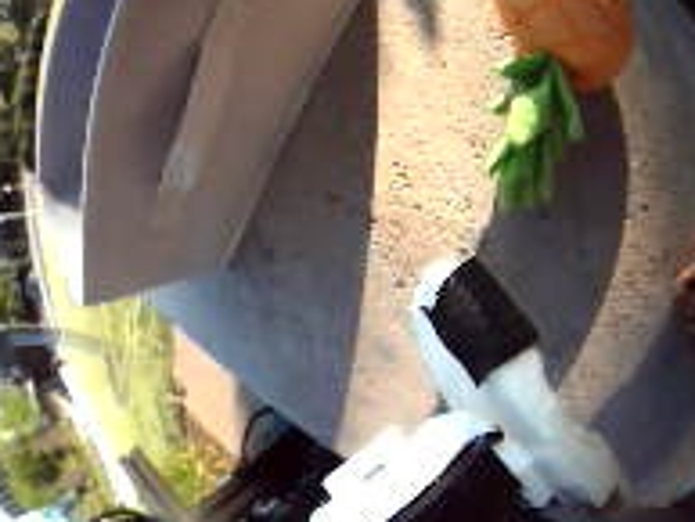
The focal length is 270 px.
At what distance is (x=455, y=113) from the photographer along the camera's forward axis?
16.7 centimetres

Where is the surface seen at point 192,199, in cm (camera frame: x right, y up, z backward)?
(-11.3, 4.7, -18.1)

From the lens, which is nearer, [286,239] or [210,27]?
[210,27]

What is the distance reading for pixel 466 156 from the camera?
6.76 inches

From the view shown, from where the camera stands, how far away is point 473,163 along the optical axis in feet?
0.560

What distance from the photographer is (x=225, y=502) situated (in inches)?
10.14

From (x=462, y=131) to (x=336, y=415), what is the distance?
0.285 meters

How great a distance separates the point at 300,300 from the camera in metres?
0.260

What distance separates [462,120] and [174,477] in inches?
94.29

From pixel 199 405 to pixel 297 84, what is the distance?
6.675 feet

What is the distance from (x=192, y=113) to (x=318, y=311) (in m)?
0.192

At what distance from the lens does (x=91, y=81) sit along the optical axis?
0.615 ft

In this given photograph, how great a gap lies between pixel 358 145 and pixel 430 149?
53 mm

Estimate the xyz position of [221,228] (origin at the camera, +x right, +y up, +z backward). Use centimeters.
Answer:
(-11.4, 3.1, -23.5)

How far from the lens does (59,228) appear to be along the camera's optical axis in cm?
19.2

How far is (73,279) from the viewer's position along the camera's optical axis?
0.167m

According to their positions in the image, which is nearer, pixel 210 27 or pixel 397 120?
pixel 210 27

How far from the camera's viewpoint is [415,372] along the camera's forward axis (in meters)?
0.223

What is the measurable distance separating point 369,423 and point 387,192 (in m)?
0.220

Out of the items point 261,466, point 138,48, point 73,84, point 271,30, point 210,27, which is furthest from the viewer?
point 261,466

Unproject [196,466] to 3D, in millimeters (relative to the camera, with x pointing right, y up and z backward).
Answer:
(-1028, -1552, -1515)

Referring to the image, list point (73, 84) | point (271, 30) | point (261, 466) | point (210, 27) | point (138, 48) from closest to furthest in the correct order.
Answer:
point (138, 48), point (210, 27), point (271, 30), point (73, 84), point (261, 466)
